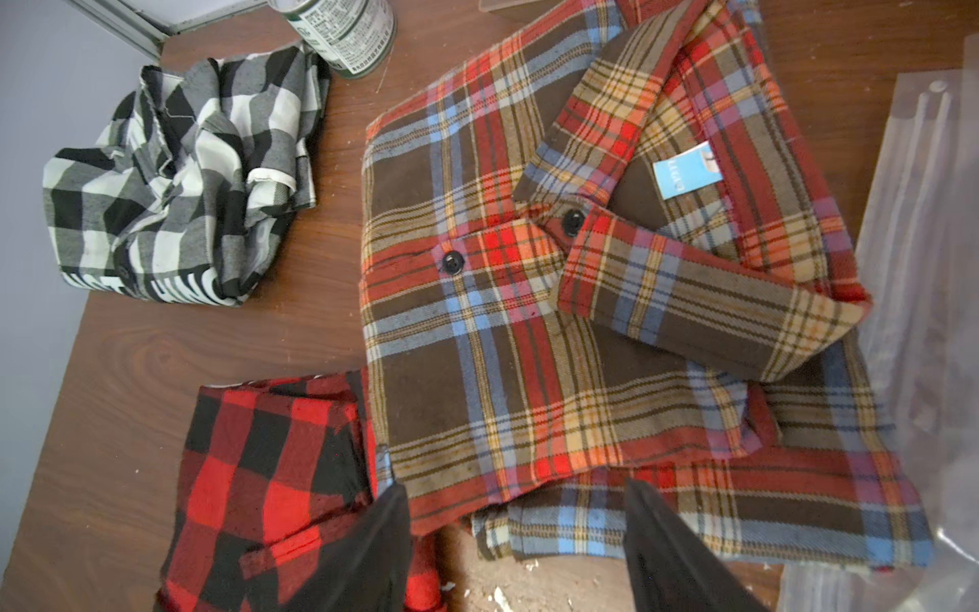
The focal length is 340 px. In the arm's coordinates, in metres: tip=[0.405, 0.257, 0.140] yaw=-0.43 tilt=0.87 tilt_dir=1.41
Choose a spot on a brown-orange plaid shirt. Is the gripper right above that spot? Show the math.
Brown-orange plaid shirt: at (504, 318)
Where the gripper would land: (552, 478)
Error right in the image ≈ -0.023 m
Error up in the image ≈ 0.079 m
Image right, in the arm's axes = (cos(yaw), sin(yaw)) = (cos(-0.43), sin(-0.43)) = (0.909, -0.417)
Image up, in the arm's axes = (-sin(yaw), cos(yaw)) = (0.417, 0.909)
Move = error right * image right + error up * image up = -0.023 * (0.909, -0.417) + 0.079 * (0.417, 0.909) = (0.012, 0.081) m
Goal = tip + move = (0.405, 0.257) + (0.012, 0.081) = (0.417, 0.338) m
Distance to move = sqrt(0.012^2 + 0.081^2) = 0.082 m
Lined up (within 0.02 m)? 0.082 >= 0.02, so no
